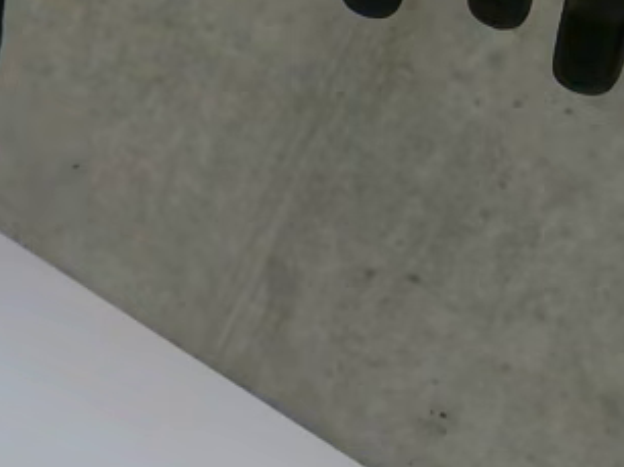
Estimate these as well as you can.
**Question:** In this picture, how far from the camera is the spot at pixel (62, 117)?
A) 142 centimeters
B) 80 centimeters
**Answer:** B

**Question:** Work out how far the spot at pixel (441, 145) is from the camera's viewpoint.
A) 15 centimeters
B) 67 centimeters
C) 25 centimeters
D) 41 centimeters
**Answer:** B

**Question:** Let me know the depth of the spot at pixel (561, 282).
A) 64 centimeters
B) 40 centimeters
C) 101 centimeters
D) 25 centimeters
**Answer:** A

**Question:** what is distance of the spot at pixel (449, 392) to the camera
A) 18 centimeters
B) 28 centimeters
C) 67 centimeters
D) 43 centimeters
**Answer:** C

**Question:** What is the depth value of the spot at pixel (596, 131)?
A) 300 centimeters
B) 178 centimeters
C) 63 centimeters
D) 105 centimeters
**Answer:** C

